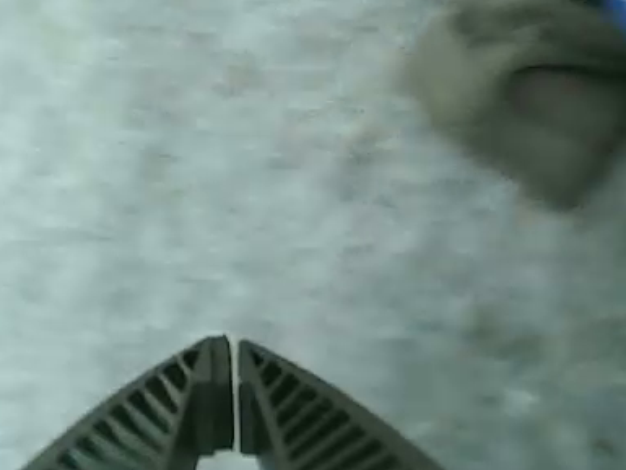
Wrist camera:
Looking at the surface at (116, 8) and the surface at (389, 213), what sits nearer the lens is the surface at (389, 213).
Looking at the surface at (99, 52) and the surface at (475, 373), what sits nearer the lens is the surface at (475, 373).
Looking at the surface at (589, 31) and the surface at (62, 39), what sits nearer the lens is the surface at (589, 31).
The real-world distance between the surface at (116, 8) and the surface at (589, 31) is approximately 15.6 centimetres.
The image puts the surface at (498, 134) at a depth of 17.1 centimetres.
